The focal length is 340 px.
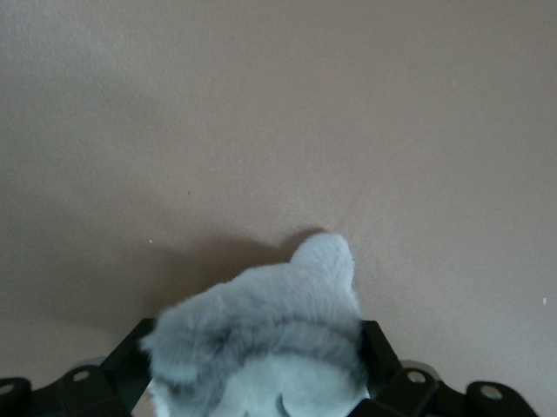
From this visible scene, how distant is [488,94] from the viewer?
0.633 ft

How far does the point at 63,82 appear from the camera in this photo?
13.9cm

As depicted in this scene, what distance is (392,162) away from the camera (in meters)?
0.182

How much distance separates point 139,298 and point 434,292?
0.537 feet

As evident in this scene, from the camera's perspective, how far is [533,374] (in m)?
0.230

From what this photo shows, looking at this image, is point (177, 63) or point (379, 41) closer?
point (177, 63)

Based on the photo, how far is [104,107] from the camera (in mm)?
144

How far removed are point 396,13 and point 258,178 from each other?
11.2 cm

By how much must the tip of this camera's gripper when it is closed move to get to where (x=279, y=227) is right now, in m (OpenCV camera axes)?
(0.010, -0.055, 0.006)

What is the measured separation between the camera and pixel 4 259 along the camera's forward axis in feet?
0.464

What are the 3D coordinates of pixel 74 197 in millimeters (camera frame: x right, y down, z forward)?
(-90, -6, 145)

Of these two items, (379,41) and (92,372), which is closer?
(92,372)

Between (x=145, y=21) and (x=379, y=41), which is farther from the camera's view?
(x=379, y=41)

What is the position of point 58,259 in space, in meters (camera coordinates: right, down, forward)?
(-0.098, 0.021, 0.147)

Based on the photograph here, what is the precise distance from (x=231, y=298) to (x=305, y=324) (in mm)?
31

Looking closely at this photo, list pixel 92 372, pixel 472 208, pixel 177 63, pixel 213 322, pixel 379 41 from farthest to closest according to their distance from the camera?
pixel 472 208
pixel 379 41
pixel 177 63
pixel 213 322
pixel 92 372

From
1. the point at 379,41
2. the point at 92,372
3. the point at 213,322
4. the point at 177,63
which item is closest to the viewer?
the point at 92,372

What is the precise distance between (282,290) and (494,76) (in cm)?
17.4

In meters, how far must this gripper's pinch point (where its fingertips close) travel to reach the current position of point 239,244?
0.047

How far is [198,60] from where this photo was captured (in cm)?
15.1

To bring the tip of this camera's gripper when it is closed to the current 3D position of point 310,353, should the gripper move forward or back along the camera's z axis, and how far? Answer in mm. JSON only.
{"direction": "back", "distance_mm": 35}

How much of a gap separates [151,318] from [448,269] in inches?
6.58

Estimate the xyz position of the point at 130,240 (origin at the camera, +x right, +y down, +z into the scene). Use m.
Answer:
(-0.069, 0.013, 0.153)

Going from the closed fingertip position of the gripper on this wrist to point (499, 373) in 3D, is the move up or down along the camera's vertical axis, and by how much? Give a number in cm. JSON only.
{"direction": "down", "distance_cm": 4.5}

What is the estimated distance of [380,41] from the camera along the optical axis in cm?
17.2

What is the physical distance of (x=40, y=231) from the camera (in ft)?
0.471

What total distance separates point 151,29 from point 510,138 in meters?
0.204
